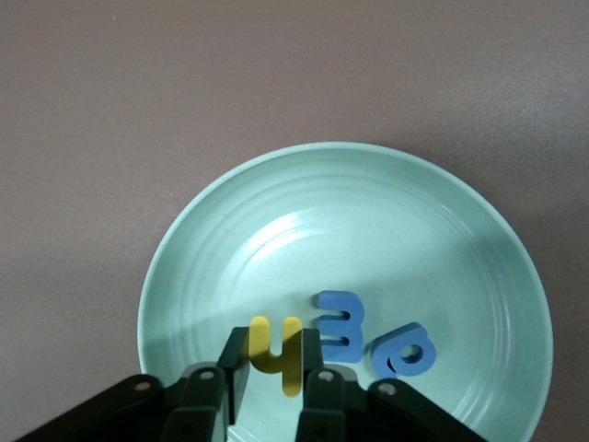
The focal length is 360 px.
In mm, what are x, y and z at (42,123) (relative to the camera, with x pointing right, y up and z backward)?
(-150, 60, -208)

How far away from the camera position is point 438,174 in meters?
0.158

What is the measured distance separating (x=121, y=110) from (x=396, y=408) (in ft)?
0.660

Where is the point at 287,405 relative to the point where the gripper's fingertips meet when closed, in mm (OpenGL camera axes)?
(5, -41, -38)

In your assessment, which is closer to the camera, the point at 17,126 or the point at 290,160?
the point at 290,160

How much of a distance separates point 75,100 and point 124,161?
1.79 inches

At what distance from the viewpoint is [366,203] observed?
0.603 ft

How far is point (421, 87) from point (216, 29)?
0.373 ft

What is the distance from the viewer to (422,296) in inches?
7.39

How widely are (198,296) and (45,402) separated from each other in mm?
131

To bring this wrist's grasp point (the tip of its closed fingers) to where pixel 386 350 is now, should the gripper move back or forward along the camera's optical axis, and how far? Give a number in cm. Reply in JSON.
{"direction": "forward", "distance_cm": 2.1}

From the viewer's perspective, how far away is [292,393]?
15.1 cm

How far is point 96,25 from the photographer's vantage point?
7.85 inches

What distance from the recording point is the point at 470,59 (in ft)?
0.587

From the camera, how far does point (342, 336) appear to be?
0.619 ft

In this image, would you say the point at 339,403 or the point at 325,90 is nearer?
the point at 339,403

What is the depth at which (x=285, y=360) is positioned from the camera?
6.02 inches

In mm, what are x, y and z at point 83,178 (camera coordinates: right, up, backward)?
(-126, 28, -209)

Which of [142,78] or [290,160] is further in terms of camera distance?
[142,78]

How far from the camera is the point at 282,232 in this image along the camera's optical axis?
0.633 feet

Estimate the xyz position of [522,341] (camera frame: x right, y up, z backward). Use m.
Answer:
(0.107, -0.055, -0.168)

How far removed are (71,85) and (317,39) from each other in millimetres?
143

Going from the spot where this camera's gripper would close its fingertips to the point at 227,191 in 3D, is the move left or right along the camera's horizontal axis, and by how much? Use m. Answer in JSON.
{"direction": "left", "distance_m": 0.024}

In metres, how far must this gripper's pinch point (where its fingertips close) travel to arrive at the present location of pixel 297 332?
0.021

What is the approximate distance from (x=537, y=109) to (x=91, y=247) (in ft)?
0.840

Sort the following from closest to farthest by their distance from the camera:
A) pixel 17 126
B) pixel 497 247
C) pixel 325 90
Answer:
pixel 497 247, pixel 325 90, pixel 17 126

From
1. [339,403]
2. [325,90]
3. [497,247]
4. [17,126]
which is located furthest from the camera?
[17,126]
